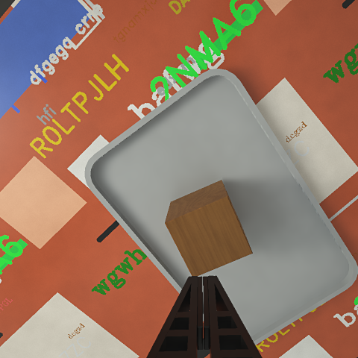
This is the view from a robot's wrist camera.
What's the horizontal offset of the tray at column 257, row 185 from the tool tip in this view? Approximately 52 millimetres to the right.
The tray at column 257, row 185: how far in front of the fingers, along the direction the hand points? Roughly 136 millimetres.
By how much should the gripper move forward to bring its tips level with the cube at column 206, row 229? About 82 millimetres along the axis.
